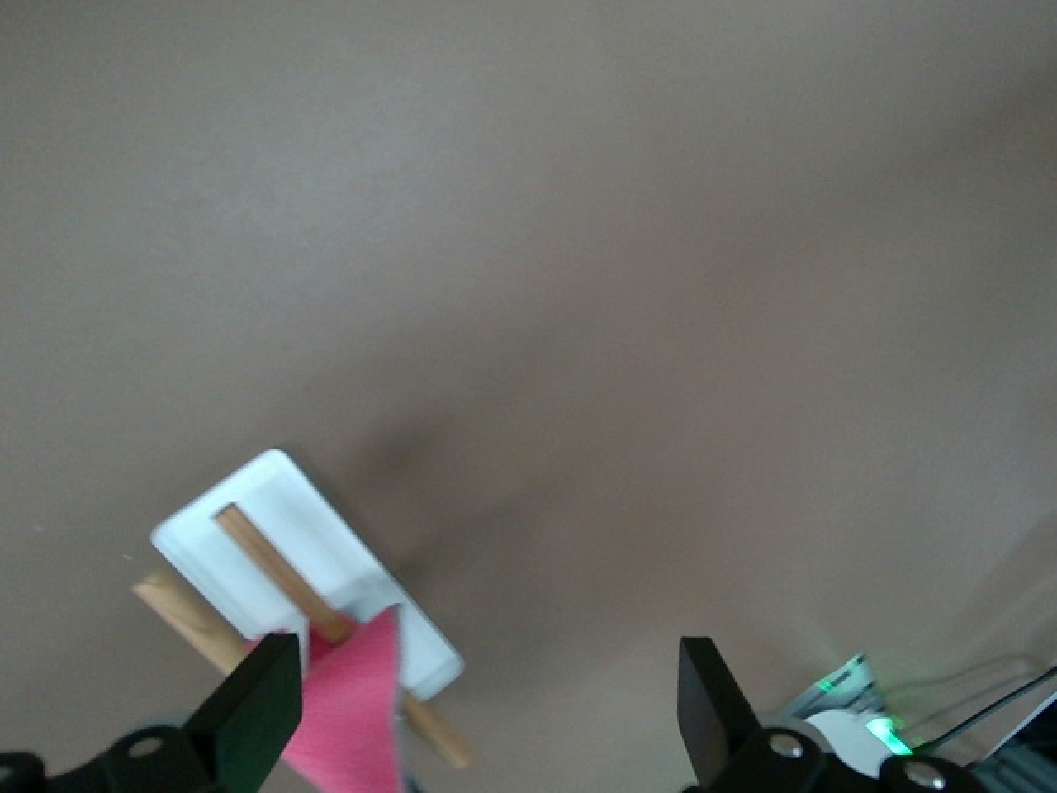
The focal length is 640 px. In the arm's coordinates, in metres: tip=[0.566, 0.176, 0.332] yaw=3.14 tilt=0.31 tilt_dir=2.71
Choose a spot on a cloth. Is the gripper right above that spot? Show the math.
Cloth: pixel (342, 744)
Where the gripper would land: (394, 396)
Error right in the image ~ -0.053 m
Error up in the image ~ -0.177 m
Image right, in the arm's axes = (cos(yaw), sin(yaw)) = (cos(3.14), sin(3.14)) = (-1.000, 0.002)
Image up, in the arm's axes = (-sin(yaw), cos(yaw)) = (-0.002, -1.000)
Move = error right * image right + error up * image up = -0.053 * (-1.000, 0.002) + (-0.177) * (-0.002, -1.000) = (0.053, 0.177) m
Target = tip + move = (0.566, 0.176) + (0.053, 0.177) = (0.619, 0.353) m
Length of the move = sqrt(0.053**2 + 0.177**2) = 0.185 m
Lined up (within 0.02 m)? 0.185 >= 0.02, so no
